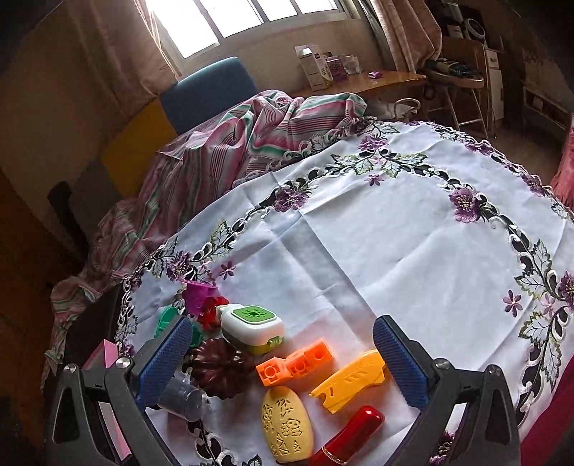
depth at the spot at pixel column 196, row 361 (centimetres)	16.8
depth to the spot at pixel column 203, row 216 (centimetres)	41.8
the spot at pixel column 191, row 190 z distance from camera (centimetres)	53.9
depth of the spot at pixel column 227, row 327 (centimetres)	19.6
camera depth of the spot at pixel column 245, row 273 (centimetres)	29.3
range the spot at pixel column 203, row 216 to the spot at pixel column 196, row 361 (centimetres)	31.1
